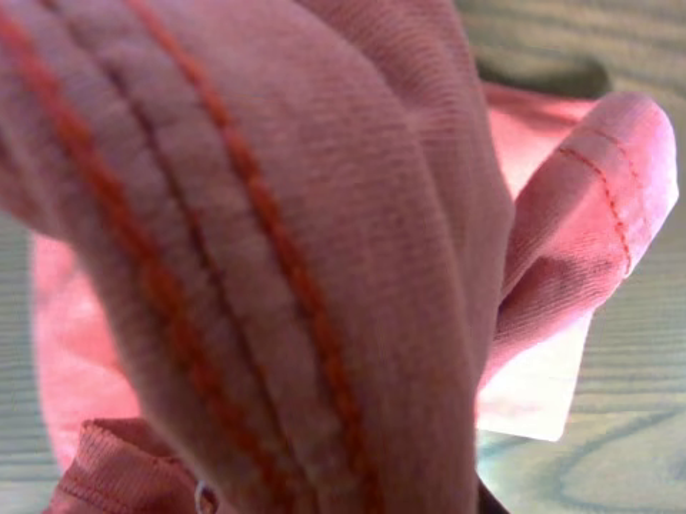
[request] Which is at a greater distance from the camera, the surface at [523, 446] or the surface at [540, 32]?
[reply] The surface at [523, 446]
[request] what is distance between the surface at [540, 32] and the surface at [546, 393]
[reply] 7.1 in
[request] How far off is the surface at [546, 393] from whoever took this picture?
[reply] 9.3 in
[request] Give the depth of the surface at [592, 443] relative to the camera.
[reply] 10.6 in
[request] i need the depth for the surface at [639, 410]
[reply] 10.5 in
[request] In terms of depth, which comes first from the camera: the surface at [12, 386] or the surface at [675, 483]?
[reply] The surface at [12, 386]
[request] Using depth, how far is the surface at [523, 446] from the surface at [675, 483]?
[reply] 4.6 in
